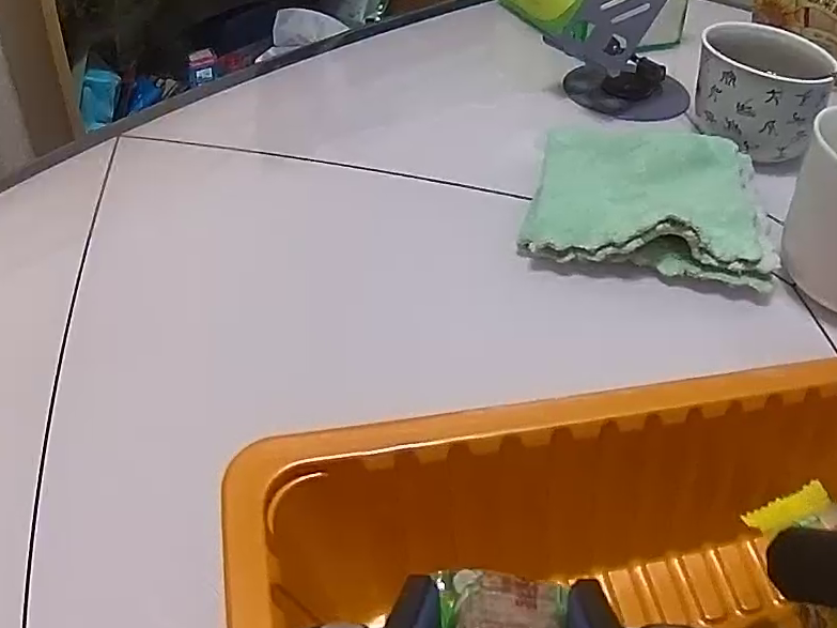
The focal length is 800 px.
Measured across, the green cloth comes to 11.6 centimeters.
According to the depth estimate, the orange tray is 25.3 centimeters from the camera.
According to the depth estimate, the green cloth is 38.5 centimeters from the camera.
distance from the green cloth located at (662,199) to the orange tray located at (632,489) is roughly 18.8 centimeters
